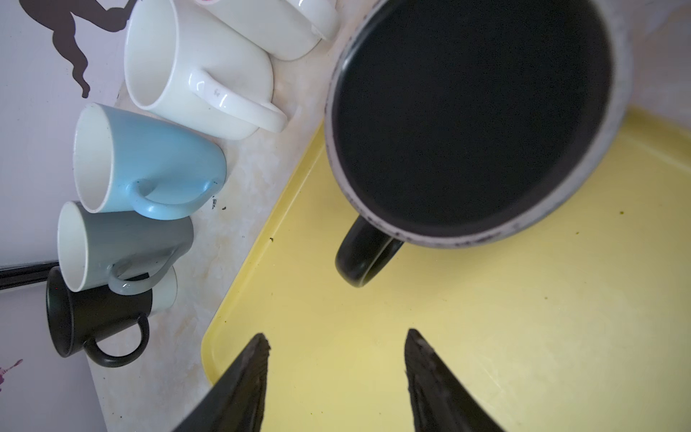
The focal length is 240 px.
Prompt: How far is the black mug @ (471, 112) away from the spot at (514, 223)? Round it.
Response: 3 centimetres.

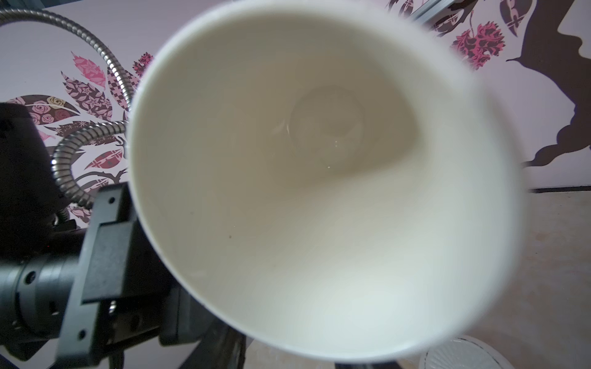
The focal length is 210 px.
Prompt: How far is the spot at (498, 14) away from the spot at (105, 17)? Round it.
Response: 88 centimetres.

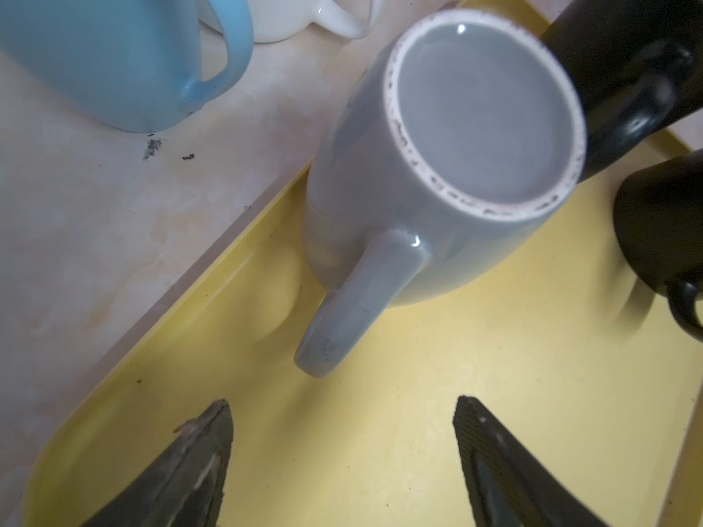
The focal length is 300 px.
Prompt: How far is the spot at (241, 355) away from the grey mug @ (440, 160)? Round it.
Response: 12 centimetres.

